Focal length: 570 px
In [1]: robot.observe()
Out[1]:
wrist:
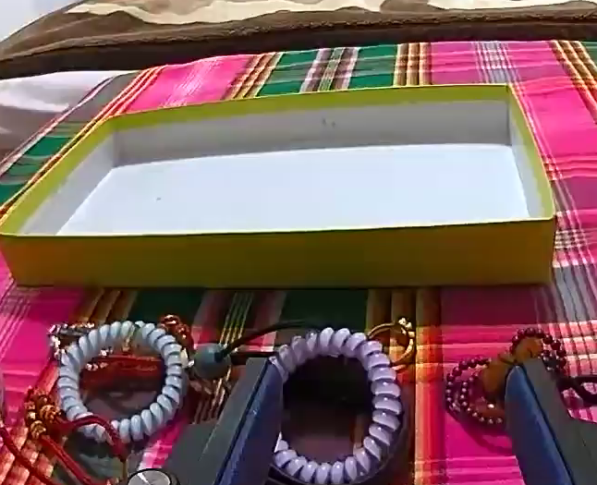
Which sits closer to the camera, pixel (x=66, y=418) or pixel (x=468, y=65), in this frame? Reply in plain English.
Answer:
Pixel (x=66, y=418).
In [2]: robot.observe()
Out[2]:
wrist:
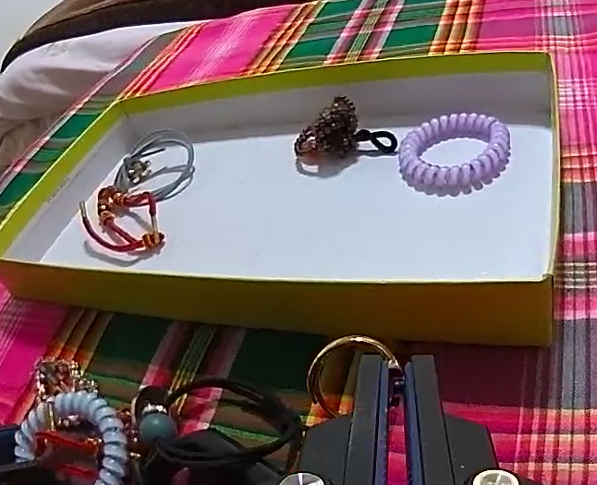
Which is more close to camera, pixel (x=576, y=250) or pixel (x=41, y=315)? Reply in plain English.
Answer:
It's pixel (x=576, y=250).
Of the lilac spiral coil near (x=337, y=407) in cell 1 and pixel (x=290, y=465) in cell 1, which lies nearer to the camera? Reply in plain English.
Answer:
Pixel (x=290, y=465) in cell 1, it seems.
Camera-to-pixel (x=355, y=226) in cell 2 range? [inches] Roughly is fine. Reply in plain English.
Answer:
It's about 10 in away.
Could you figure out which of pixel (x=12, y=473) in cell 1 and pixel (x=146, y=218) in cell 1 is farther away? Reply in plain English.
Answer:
Pixel (x=146, y=218) in cell 1 is further away.
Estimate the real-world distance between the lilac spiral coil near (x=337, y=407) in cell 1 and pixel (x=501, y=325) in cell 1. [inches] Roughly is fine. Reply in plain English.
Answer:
It's about 3 in.
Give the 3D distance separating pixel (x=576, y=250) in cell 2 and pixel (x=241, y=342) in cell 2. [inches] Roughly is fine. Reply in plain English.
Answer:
My estimate is 5 in.
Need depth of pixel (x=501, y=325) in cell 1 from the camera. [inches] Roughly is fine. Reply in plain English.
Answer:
8 in, roughly.
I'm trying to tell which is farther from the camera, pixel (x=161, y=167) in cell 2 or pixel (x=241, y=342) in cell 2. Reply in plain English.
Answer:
My answer is pixel (x=161, y=167) in cell 2.
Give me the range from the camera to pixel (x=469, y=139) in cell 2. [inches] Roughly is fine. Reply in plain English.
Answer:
About 10 in from the camera.
